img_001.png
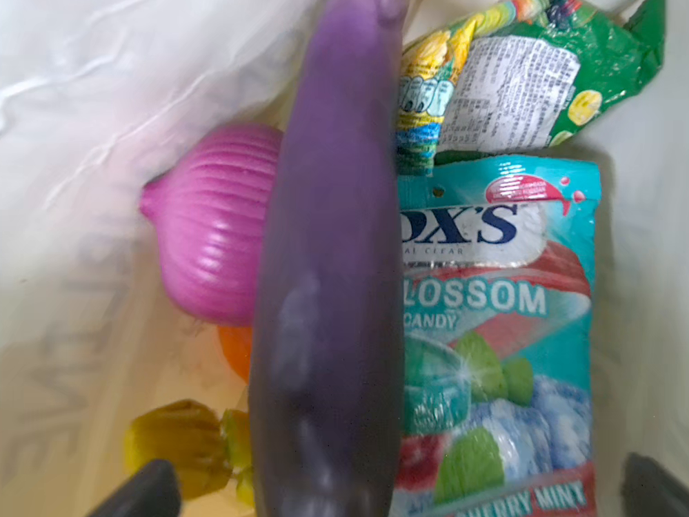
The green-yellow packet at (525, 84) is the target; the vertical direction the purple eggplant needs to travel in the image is up.
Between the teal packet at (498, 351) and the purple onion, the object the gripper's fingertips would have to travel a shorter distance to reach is the teal packet.
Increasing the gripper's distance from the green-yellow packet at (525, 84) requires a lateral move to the left.
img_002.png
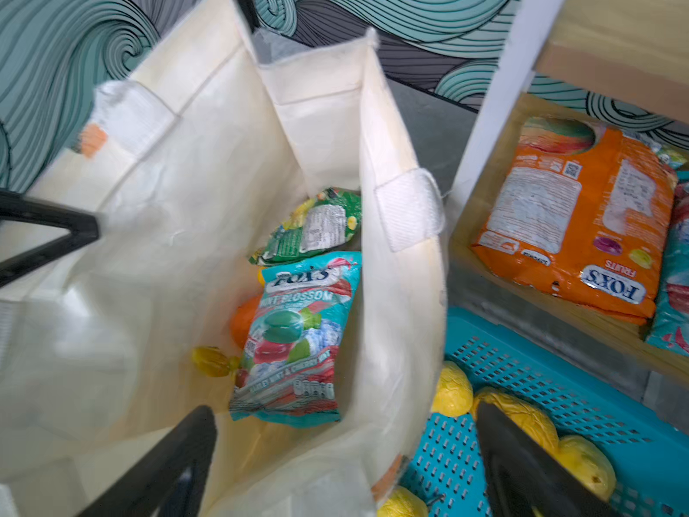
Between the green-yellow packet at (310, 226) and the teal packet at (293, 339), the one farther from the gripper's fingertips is the green-yellow packet.
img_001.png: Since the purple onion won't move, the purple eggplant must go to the left in the image to meet it.
